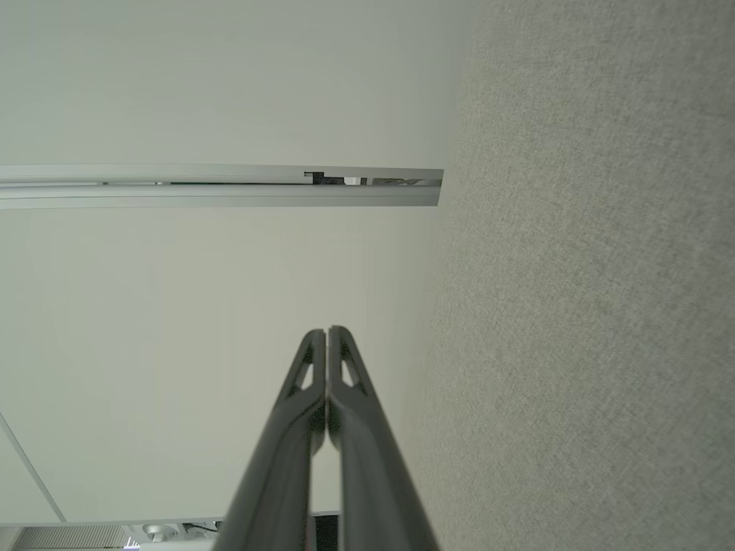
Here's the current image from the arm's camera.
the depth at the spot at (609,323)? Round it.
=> 0.18 meters
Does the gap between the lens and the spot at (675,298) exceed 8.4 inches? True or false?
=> False
